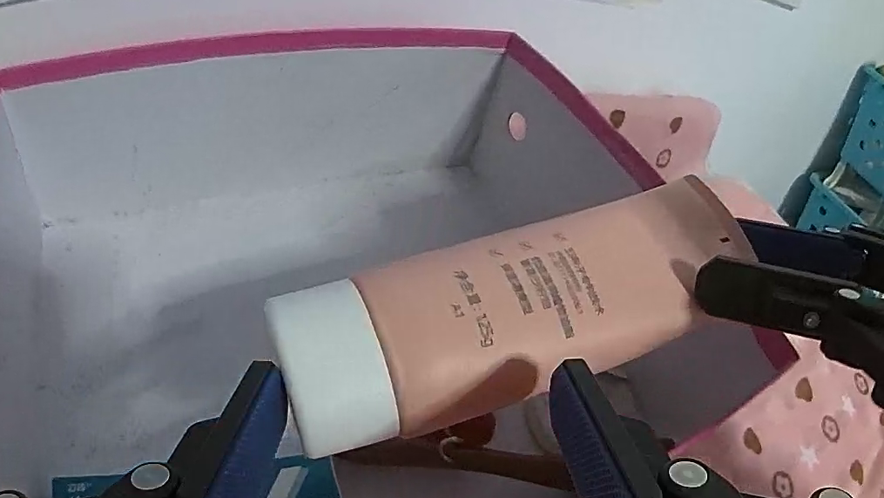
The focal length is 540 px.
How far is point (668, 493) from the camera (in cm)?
6.9
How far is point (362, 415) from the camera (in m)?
0.116
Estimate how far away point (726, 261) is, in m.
0.141
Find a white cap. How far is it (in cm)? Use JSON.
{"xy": [333, 364], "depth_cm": 11.5}
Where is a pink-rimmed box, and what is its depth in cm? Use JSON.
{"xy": [130, 202], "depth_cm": 27.5}
